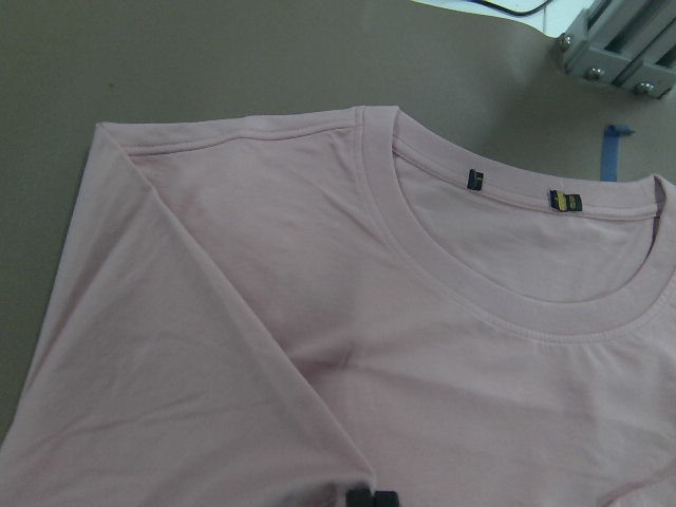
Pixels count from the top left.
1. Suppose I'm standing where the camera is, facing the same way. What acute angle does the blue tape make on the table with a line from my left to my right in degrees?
63 degrees.
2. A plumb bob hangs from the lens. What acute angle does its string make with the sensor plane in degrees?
67 degrees.
